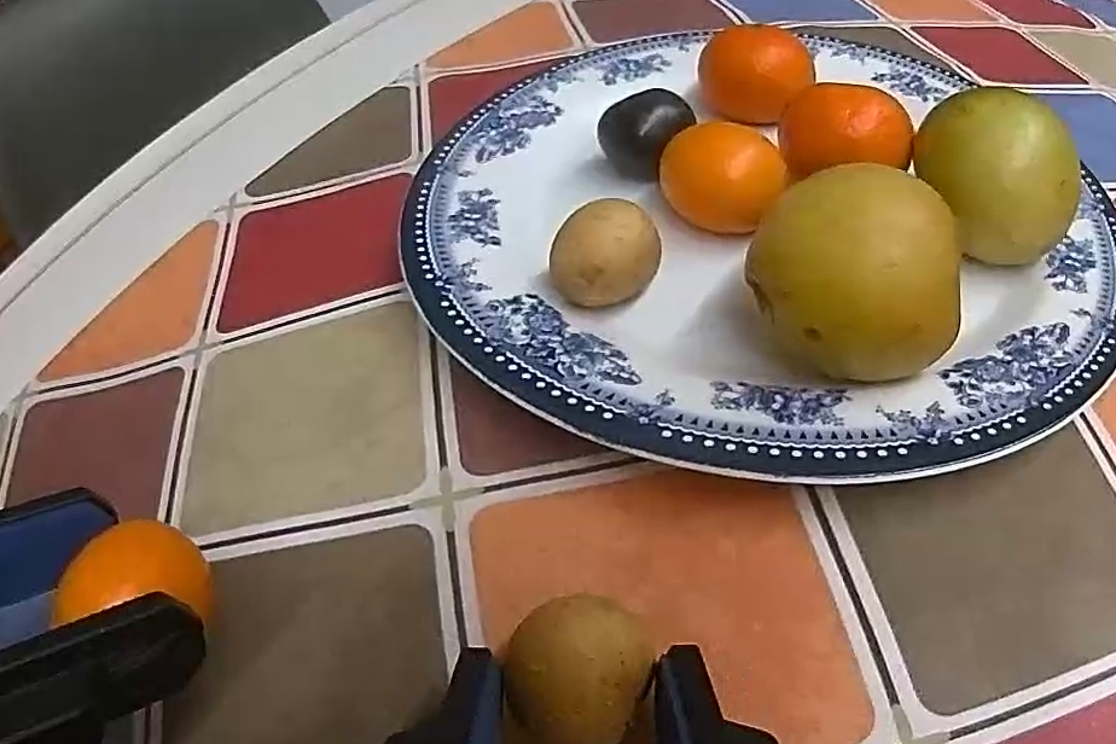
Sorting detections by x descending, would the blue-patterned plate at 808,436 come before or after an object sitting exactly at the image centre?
before

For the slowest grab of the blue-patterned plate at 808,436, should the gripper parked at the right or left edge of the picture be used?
left

